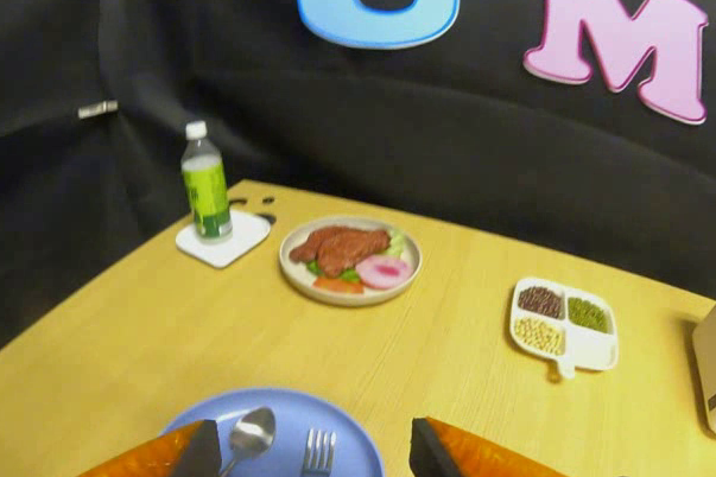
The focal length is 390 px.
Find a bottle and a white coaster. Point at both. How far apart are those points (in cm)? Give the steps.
Bottle: pixel (200, 157), depth ~ 52.9 cm
White coaster: pixel (221, 252), depth ~ 58.2 cm
Gap in the image plane ~ 16.0 cm
Depth gap = 58.2 - 52.9 = 5.3 cm
Distance = sqrt(gap in the image plane**2 + depth gap**2) = sqrt(16.0**2 + 5.3**2) = 16.9 cm
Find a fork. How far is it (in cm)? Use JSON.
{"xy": [322, 439], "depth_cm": 31.4}
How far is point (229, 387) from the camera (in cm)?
37.3
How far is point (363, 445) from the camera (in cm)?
30.3
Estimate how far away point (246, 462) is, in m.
0.29
